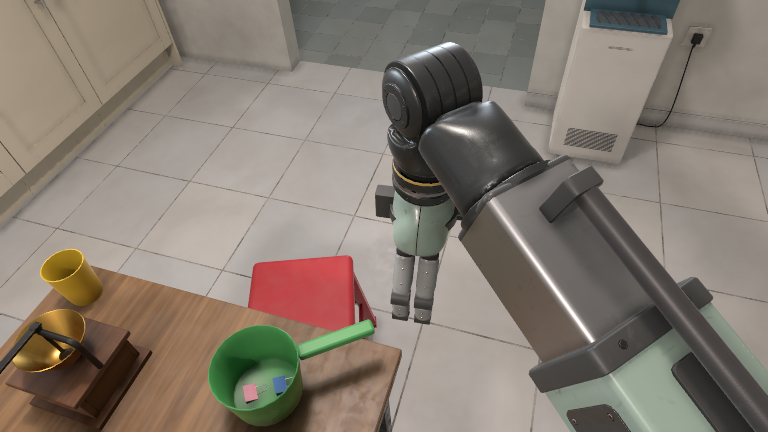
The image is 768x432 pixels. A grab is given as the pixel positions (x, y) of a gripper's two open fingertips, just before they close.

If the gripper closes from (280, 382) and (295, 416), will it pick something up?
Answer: Yes

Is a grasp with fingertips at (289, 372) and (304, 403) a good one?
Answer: Yes

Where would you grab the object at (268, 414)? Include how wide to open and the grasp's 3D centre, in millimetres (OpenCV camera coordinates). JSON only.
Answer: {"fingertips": [[273, 392], [288, 420]], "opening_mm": 50, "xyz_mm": [-152, 280, 731]}

